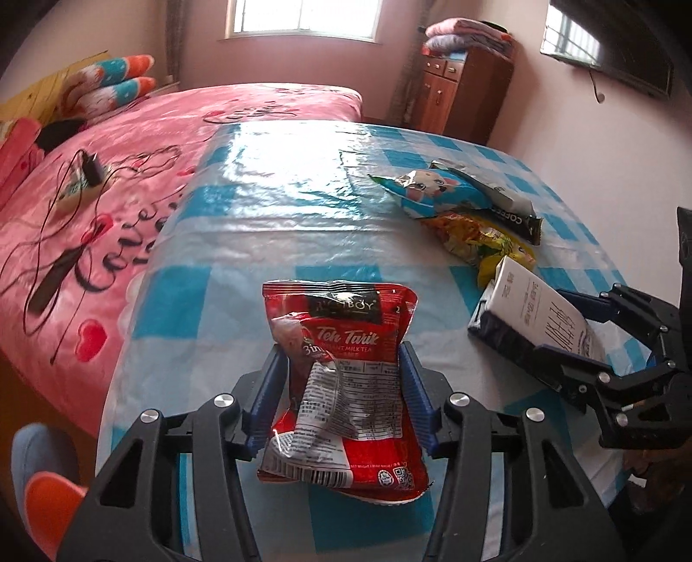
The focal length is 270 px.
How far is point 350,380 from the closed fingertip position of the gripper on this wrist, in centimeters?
2.6

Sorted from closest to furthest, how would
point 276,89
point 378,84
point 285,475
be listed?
1. point 285,475
2. point 276,89
3. point 378,84

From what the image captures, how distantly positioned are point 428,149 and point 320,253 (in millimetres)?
302

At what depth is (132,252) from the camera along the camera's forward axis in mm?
286

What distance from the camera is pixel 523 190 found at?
0.342 meters

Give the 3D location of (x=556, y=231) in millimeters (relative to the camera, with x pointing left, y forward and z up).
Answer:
(-299, 275, 70)

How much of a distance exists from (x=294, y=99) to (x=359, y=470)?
44.52 inches

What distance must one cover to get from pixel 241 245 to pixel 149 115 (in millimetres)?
1248

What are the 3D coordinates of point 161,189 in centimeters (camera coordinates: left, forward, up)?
(33.4, 38.7, 17.1)

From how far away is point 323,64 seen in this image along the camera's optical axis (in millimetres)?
1813

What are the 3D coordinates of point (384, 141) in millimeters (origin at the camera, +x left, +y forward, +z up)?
(-64, 359, 214)

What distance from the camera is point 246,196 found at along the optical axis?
0.221 metres

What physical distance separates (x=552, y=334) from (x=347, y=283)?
0.130 metres

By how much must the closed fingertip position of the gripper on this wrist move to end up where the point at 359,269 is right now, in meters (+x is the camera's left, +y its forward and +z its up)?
(-0.012, 0.048, 0.043)

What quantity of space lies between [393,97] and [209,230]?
8.301ft

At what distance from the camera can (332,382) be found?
98 millimetres

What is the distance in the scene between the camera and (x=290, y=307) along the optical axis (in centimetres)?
12.1

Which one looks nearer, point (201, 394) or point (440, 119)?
point (201, 394)

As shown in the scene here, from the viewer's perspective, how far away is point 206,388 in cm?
11.3

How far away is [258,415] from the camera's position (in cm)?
7.4

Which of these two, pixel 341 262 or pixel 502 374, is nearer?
pixel 502 374

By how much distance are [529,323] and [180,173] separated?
0.581m

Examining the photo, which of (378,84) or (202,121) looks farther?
(378,84)

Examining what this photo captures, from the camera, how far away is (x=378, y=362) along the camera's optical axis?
112 mm

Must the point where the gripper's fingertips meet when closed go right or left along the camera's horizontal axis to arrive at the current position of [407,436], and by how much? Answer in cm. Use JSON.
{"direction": "right", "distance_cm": 2.8}

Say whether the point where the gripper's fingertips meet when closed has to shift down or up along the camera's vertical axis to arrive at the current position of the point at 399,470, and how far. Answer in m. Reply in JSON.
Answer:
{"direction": "down", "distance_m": 0.041}

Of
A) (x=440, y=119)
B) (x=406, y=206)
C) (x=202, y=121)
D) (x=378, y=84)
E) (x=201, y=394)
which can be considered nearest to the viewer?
(x=201, y=394)
